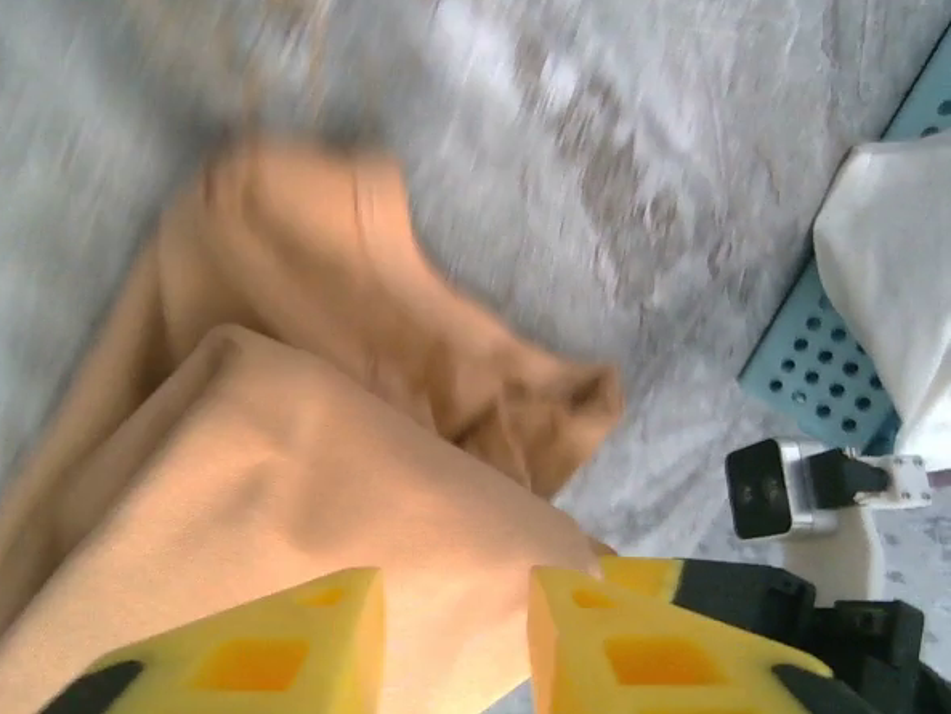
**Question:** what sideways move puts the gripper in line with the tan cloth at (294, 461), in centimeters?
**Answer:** left: 3.5 centimeters

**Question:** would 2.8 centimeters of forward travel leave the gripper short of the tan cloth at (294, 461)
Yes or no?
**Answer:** yes

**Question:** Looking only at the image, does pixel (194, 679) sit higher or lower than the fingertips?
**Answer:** lower

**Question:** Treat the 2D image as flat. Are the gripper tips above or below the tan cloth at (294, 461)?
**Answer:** below

